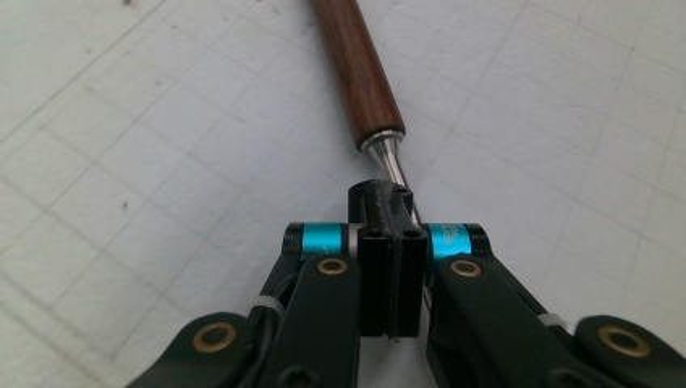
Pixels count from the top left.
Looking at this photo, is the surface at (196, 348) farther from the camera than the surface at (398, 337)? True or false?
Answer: false
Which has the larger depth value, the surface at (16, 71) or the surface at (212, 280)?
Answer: the surface at (16, 71)
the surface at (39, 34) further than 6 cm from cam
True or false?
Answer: true
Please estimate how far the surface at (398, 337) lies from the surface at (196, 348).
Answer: 4.6 cm
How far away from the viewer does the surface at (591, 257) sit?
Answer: 11.3 cm
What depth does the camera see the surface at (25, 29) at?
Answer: 13.3 cm
